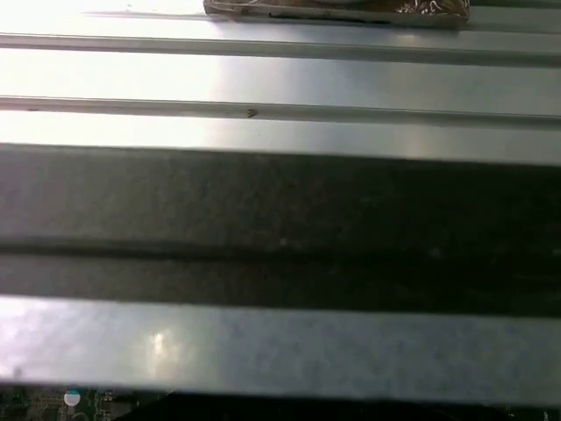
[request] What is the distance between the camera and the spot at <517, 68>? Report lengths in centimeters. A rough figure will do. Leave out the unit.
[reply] 21
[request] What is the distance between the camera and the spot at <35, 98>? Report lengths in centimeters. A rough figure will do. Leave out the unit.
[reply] 21
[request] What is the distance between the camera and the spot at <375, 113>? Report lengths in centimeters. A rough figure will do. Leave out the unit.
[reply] 21
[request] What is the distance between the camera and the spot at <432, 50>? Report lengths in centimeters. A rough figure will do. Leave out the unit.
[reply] 21
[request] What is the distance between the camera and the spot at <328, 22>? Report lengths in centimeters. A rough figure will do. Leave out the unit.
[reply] 21
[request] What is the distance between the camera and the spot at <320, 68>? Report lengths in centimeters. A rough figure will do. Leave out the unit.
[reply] 21
